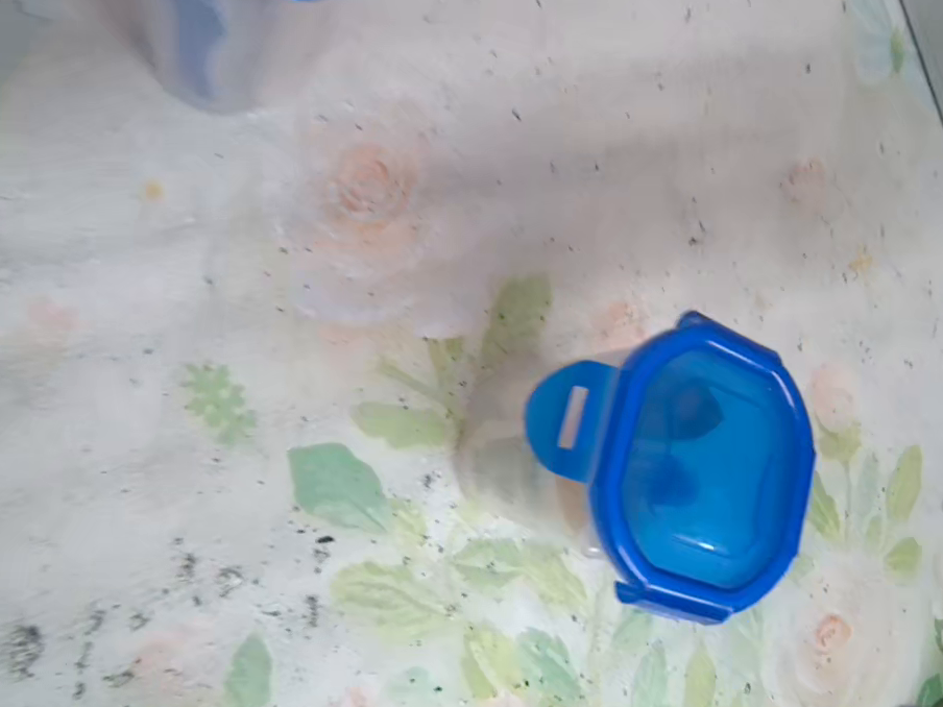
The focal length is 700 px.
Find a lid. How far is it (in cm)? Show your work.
Pixel: (684, 433)
Opposite edges: (629, 357), (765, 591)
Span in pixels = sqrt((765 - 629)^2 + (591 - 357)^2) = 271 px
Actual span: about 8.3 cm
Depth = focal length * actual span / span in pixels = 700 * 8.3 / 271 = 21.4 cm
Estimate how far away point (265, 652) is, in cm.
29.0
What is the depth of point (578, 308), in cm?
37.0
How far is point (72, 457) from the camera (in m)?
0.266
